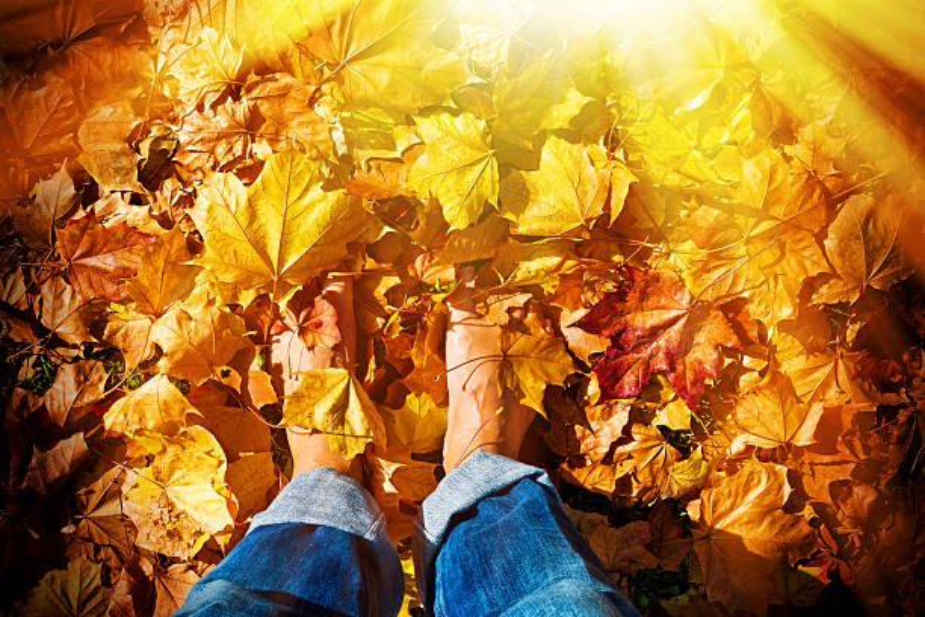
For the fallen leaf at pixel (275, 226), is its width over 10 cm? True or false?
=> True
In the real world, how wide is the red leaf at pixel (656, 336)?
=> Approximately 16.7 cm
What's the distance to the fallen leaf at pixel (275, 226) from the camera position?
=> Approximately 66.6 cm
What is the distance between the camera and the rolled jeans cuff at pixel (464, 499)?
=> Approximately 65.0 cm
